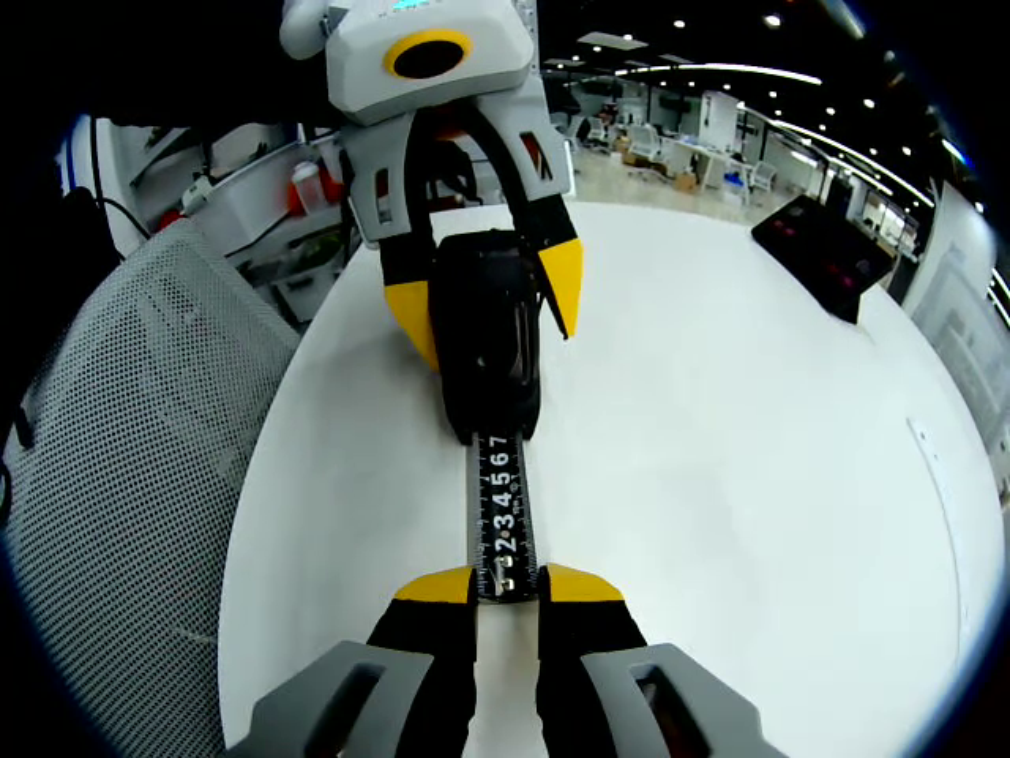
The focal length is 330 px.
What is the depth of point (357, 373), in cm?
20.8
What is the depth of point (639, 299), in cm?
25.0
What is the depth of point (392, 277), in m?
0.146
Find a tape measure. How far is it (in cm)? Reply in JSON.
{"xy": [502, 528], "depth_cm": 12.5}
